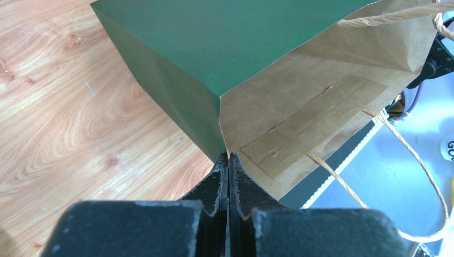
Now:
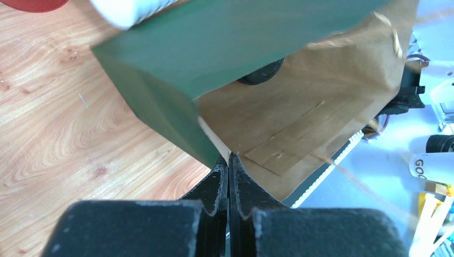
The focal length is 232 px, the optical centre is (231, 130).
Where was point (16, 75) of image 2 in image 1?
[20, 64]
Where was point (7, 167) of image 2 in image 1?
[18, 159]
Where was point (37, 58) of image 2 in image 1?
[40, 45]
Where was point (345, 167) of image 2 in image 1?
[369, 152]
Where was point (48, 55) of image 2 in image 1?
[52, 42]
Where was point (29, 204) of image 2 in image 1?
[41, 197]
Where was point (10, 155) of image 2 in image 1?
[19, 147]
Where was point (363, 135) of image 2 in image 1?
[389, 116]
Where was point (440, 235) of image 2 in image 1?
out of view
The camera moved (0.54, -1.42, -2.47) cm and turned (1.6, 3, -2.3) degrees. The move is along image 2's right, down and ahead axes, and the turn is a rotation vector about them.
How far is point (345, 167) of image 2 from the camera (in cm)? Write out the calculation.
In image 1: (369, 152)
Lens distortion: small
Without the rotation = (369, 152) rotated by (-1.6, -3, 2.3) degrees = (352, 163)
Shift in x = 352 - 345 = 7 px, too small to triangulate
Depth by eye ≈ 52.2 cm
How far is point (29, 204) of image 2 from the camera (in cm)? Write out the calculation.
In image 1: (41, 197)
Lens distortion: small
Without the rotation = (41, 197) rotated by (-1.6, -3, 2.3) degrees = (15, 199)
Shift in x = 15 - 29 = -14 px
Pixels from centre = 15 - 231 = -216 px
Depth = (focal length × move right - pixels from centre × move ahead) / shift = (232 × 0.54 - (-216) × (-2.47)) / (-14) = (125.28 - 533.52) / (-14) = -408.24 / (-14) = 29.2 cm
